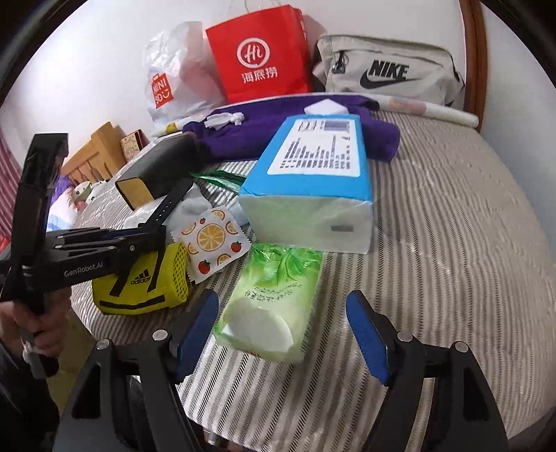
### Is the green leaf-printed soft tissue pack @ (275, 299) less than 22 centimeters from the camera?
Yes.

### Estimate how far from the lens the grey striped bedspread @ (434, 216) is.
16.7 centimeters.

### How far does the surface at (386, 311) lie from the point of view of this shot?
12.6 centimeters.

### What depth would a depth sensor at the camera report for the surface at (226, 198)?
24.2 centimeters.

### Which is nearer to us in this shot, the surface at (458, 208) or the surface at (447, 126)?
The surface at (458, 208).

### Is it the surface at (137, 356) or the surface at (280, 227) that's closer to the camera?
The surface at (137, 356).

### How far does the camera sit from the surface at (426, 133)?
28.2 centimeters.

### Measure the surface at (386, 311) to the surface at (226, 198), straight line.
20.2 centimeters.

